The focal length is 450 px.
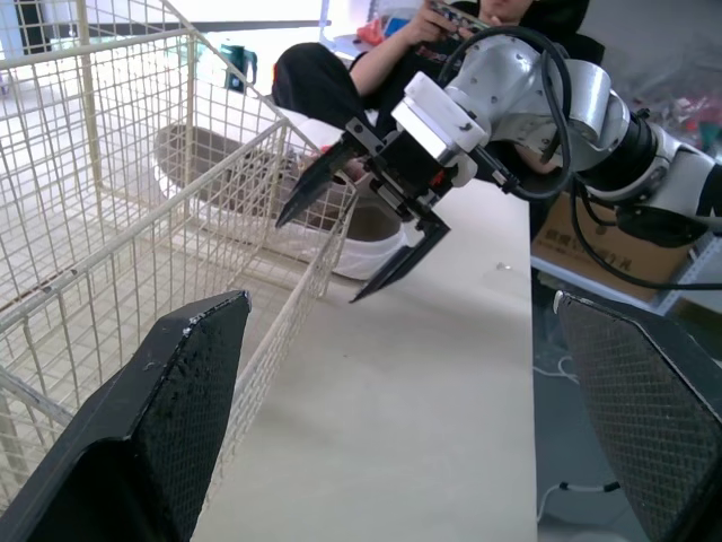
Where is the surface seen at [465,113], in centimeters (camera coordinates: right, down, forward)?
(5.9, -9.3, 26.3)

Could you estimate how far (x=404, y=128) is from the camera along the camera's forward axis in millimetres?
268

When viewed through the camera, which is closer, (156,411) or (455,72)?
(156,411)

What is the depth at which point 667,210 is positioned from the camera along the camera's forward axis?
343mm

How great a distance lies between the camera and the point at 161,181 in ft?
1.188

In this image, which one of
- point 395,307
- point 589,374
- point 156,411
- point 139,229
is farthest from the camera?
point 395,307

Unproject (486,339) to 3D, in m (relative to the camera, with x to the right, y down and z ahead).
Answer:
(0.110, 0.061, 0.403)

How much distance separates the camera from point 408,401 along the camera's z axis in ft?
1.065

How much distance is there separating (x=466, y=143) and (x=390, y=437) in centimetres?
19.3

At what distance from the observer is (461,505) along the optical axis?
0.886 feet

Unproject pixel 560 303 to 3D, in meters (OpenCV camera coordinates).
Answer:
(0.042, 0.007, 0.096)

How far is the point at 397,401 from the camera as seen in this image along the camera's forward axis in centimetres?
32.2

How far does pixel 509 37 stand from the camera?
0.280 meters

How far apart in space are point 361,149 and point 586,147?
0.533 ft

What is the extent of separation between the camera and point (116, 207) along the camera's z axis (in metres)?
0.382

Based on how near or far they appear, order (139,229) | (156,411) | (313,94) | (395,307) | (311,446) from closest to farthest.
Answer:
(156,411)
(139,229)
(311,446)
(395,307)
(313,94)

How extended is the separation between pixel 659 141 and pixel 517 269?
21.2 cm

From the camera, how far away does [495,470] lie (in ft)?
0.973

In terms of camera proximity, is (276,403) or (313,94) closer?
(276,403)

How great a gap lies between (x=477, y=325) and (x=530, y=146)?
17.0 centimetres

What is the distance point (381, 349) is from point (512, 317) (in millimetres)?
156

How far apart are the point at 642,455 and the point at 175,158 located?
38.1cm
